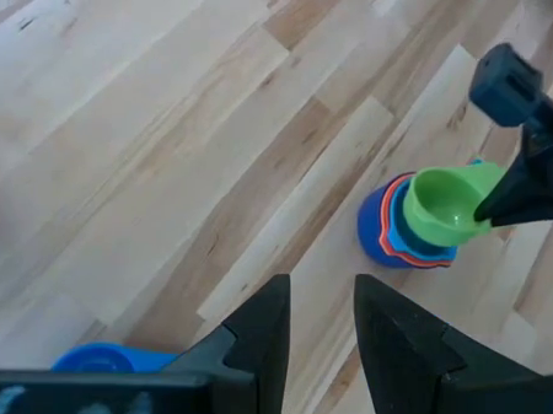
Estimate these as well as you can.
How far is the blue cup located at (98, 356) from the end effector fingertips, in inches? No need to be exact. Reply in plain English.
The gap from the gripper tips to the blue cup located at (98, 356) is around 9 in.
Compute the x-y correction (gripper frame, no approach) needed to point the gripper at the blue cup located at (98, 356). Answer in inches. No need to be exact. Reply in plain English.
Aligning the claw with the blue cup located at (98, 356) in the end effector's frame takes 6 in to the left and 5 in down.
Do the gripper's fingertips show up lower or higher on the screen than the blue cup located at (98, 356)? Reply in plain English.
The gripper's fingertips are higher in the photo.
